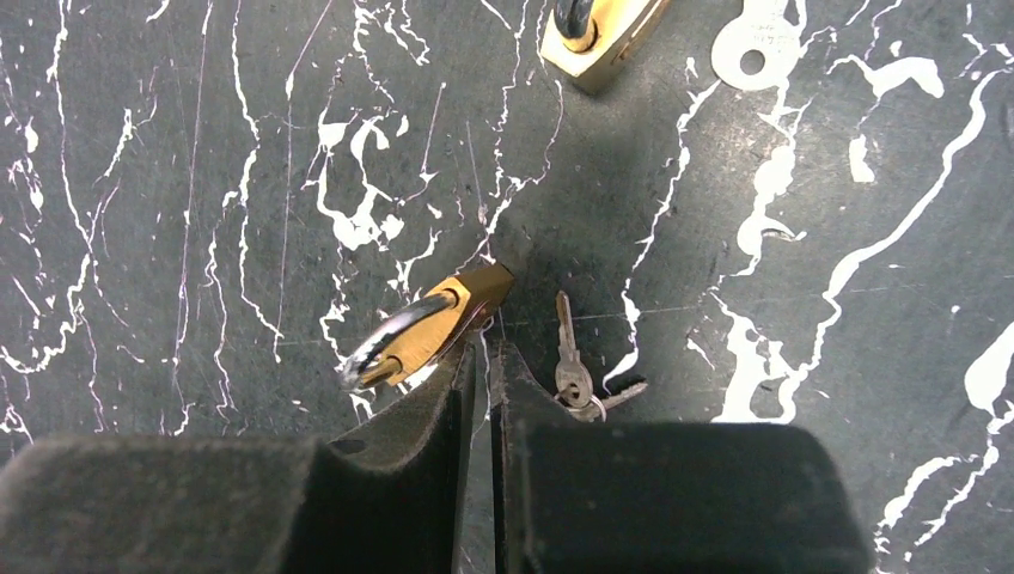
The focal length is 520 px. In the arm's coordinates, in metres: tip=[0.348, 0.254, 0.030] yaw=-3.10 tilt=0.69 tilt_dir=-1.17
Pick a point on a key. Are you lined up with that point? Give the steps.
Key: pixel (572, 373)
Spot straight below the gripper: (496, 336)
Offset right in the image ≈ 0.025 m
Offset up in the image ≈ -0.010 m
Image right, in the arm's axes = (cos(yaw), sin(yaw)) = (cos(-3.10), sin(-3.10)) = (-0.999, -0.042)
Image up, in the arm's axes = (-sin(yaw), cos(yaw)) = (0.042, -0.999)
Move = offset right × image right + offset up × image up = 0.025 × (-0.999, -0.042) + (-0.010) × (0.042, -0.999) = (-0.025, 0.009) m
New position = tip + move = (0.348, 0.254) + (-0.025, 0.009) = (0.323, 0.263) m
Length of the move = √((-0.025)² + 0.009²) = 0.027 m
Lined up (within 0.02 m)? 0.027 ≥ 0.02, so no
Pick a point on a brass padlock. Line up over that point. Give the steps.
Brass padlock: pixel (420, 331)
Spot straight below the gripper: (496, 336)
Offset right in the image ≈ -0.010 m
Offset up in the image ≈ 0.011 m
Image right, in the arm's axes = (cos(yaw), sin(yaw)) = (cos(-3.10), sin(-3.10)) = (-0.999, -0.042)
Image up, in the arm's axes = (-sin(yaw), cos(yaw)) = (0.042, -0.999)
Move = offset right × image right + offset up × image up = -0.010 × (-0.999, -0.042) + 0.011 × (0.042, -0.999) = (0.010, -0.011) m
New position = tip + move = (0.348, 0.254) + (0.010, -0.011) = (0.358, 0.243) m
Length of the move = √(0.010² + (-0.011)²) = 0.015 m
Already lined up (within 0.02 m)? 0.015 < 0.02, so yes
